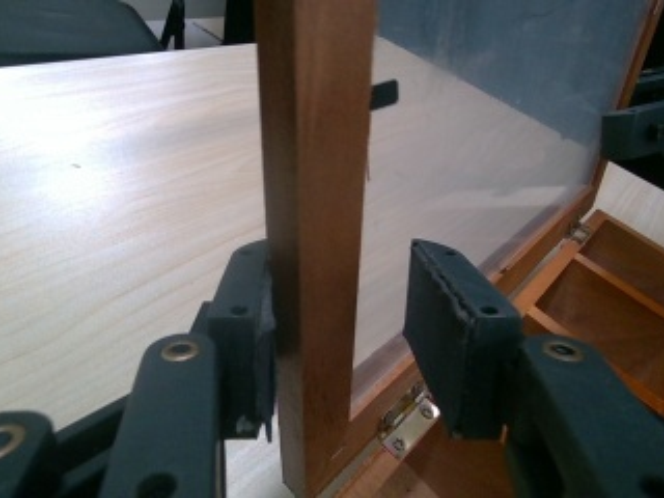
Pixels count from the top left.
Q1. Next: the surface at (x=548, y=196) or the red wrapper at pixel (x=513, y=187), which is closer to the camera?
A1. red wrapper not found

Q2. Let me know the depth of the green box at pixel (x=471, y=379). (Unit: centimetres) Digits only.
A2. not in view

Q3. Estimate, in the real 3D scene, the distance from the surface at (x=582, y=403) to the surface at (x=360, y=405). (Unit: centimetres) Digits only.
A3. 6.9

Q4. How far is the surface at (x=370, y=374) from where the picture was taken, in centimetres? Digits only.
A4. 12.1

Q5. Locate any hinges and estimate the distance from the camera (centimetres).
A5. (x=405, y=416), 13.7 centimetres

